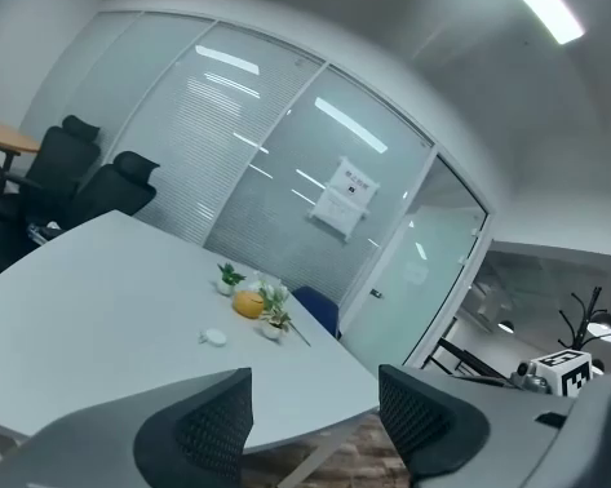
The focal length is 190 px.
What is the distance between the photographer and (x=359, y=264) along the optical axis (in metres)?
1.422

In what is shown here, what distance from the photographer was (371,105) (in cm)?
138.7

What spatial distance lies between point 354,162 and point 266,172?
0.632 m

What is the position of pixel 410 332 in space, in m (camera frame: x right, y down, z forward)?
(1.042, 0.864, 1.655)

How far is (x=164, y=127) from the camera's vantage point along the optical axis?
1226 mm

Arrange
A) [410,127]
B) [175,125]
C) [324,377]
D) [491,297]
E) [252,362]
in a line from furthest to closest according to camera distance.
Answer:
[491,297], [410,127], [175,125], [324,377], [252,362]

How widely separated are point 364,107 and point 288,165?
0.791 m

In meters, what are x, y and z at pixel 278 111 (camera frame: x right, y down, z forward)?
(-0.203, -0.962, 1.309)

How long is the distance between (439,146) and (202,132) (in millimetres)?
1901

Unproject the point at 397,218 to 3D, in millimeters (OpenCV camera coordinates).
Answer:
(701, -208, 1421)

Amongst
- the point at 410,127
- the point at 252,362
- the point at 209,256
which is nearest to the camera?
the point at 252,362

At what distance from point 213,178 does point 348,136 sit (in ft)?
3.286

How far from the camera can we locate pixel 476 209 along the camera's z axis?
1.660 metres

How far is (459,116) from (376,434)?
2.982 metres

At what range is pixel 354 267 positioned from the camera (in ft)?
4.653

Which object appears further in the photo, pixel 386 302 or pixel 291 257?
pixel 386 302

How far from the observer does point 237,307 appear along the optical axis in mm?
571

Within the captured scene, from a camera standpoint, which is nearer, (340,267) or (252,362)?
(252,362)

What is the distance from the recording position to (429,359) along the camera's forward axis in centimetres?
156.4

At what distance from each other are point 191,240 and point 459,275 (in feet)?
7.558

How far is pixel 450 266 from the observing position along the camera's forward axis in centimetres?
165.1

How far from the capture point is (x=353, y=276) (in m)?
1.421

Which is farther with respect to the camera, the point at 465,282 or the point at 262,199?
the point at 465,282
